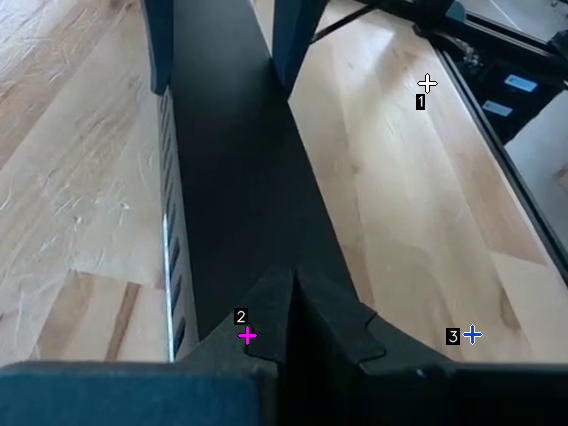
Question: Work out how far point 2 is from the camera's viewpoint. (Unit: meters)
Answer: In camera coordinates, point 2 has a depth of 0.065 m.

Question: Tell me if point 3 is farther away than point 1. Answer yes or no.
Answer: No

